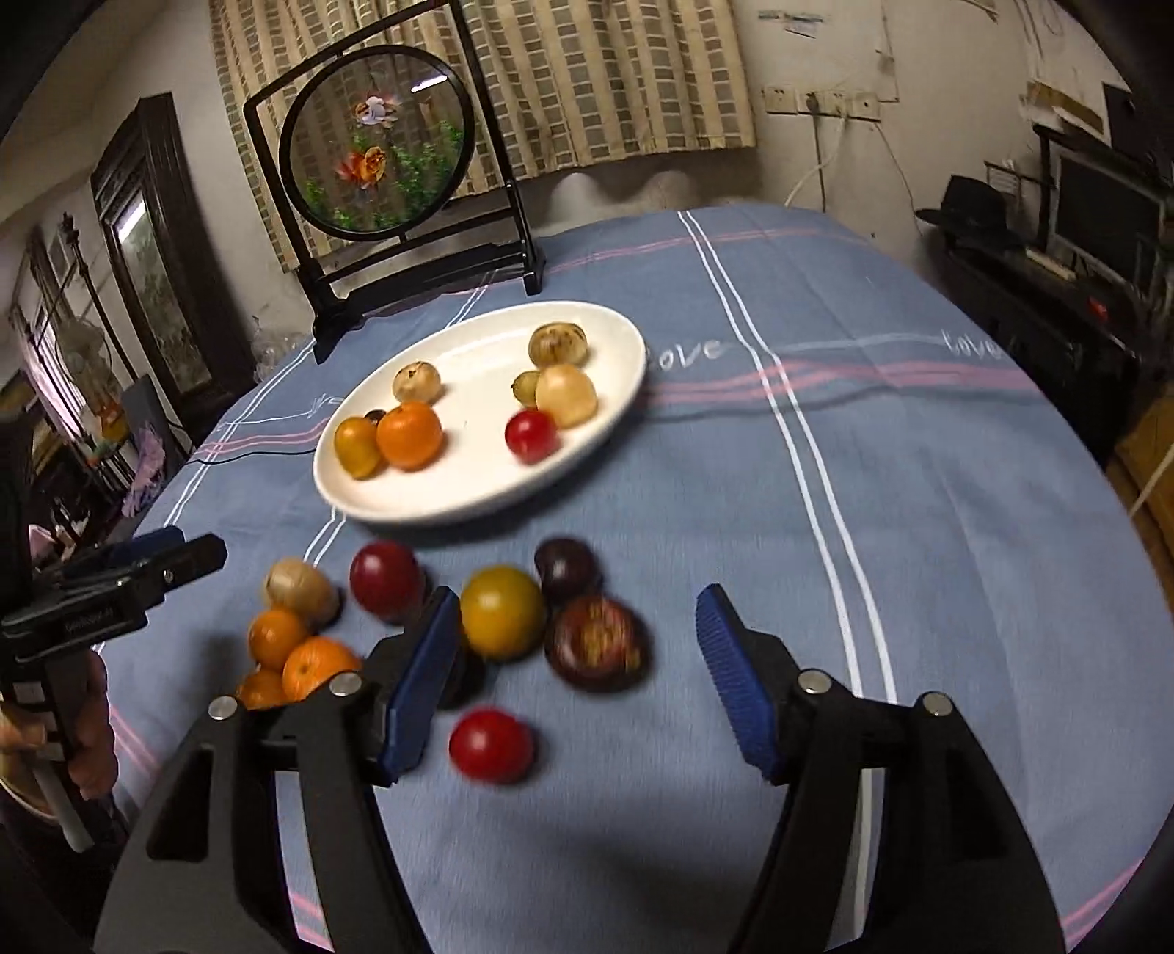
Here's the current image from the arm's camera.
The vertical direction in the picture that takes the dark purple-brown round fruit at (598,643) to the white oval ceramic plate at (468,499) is up.
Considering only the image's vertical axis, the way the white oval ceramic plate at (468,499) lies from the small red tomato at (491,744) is up.
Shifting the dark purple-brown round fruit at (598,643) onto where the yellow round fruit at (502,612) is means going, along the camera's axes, 3.8 cm to the left, 1.0 cm up and 0.7 cm forward.
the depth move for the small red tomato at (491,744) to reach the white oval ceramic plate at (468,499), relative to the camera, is farther
